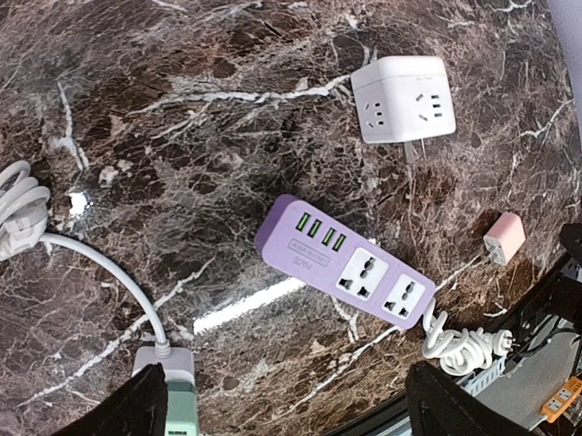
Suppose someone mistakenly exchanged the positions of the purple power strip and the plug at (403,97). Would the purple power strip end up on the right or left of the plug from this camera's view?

Right.

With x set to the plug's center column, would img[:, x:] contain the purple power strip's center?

No.

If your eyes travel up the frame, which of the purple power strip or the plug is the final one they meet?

The plug.

